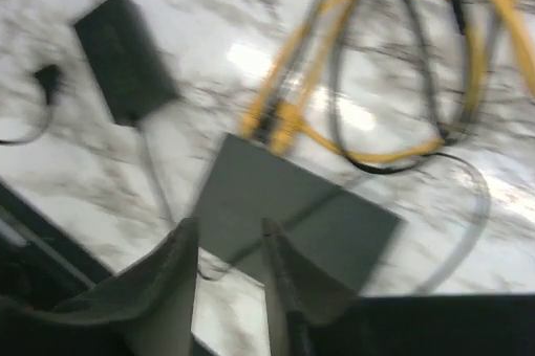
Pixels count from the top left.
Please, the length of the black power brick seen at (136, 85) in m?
0.110 meters
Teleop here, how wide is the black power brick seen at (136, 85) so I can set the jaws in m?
0.060 meters
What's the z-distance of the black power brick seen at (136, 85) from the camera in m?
0.355 meters
